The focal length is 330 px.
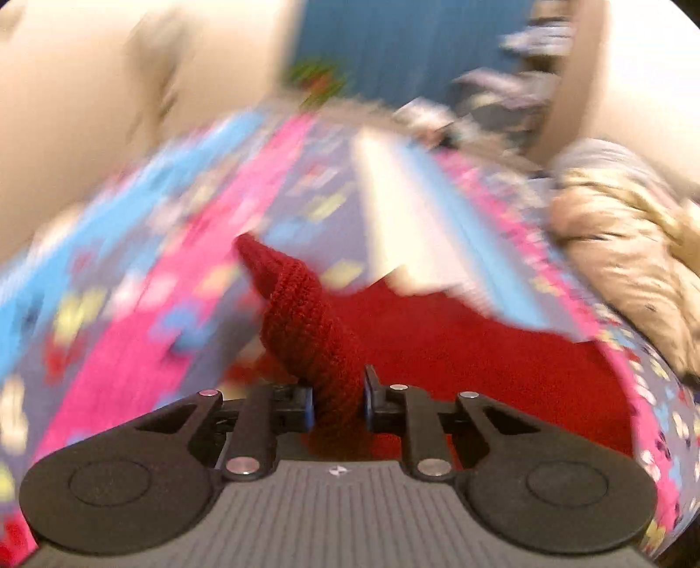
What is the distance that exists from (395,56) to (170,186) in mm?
2271

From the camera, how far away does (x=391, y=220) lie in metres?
0.673

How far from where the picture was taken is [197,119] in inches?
68.21

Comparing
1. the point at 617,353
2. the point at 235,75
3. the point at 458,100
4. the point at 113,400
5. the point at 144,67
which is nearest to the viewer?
the point at 113,400

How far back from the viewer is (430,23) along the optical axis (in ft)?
5.957

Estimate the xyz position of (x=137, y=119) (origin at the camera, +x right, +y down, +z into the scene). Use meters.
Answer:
(-1.251, -1.069, 1.513)

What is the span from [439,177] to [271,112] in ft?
4.109

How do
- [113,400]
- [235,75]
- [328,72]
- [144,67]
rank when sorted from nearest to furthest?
[113,400], [144,67], [235,75], [328,72]

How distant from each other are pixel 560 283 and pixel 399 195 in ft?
1.536

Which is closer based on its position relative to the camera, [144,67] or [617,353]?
[617,353]

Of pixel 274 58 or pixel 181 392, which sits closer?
pixel 181 392

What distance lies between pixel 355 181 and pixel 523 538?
0.874 meters

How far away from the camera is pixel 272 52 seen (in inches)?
60.74

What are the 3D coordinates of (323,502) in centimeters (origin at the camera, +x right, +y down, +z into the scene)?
(-0.3, 3.8, 5.0)

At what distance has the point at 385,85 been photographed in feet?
7.153

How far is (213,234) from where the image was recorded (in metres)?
0.507

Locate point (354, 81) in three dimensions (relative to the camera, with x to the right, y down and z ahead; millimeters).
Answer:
(116, -1654, 2178)

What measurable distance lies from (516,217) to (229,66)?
1797 millimetres

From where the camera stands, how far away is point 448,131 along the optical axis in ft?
6.067

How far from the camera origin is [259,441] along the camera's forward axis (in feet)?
0.229

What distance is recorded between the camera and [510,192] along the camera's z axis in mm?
1204

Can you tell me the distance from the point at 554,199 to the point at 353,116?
54.46 inches

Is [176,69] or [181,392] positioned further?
[176,69]
